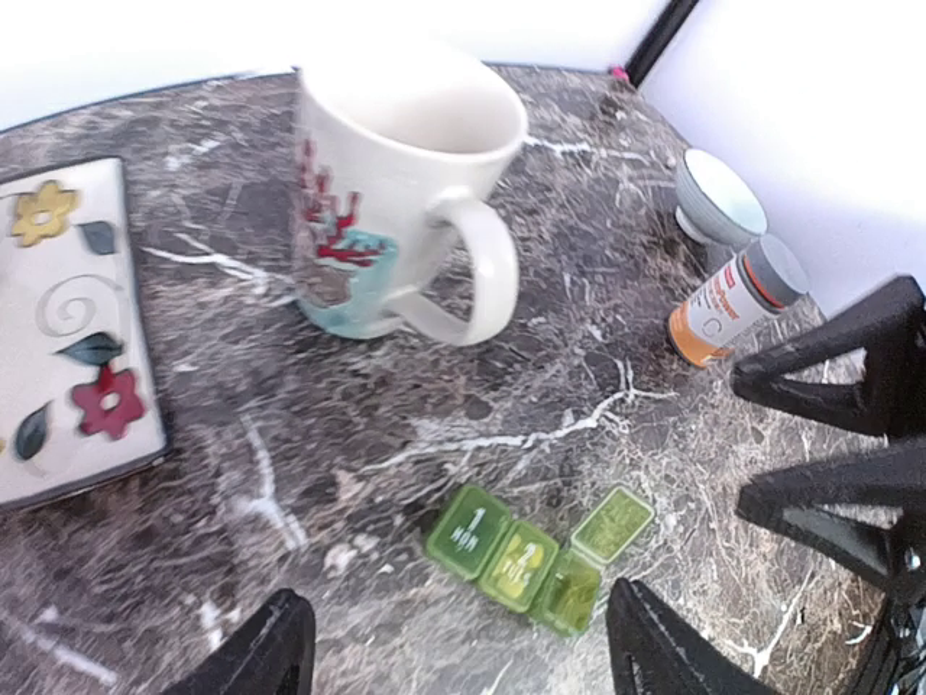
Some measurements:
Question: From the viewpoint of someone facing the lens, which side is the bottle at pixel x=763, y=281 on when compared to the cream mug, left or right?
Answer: left

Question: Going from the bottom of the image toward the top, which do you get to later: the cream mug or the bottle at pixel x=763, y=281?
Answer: the cream mug

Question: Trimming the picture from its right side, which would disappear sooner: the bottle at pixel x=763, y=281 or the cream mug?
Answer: the bottle

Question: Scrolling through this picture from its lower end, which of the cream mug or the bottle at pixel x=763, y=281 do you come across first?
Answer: the bottle

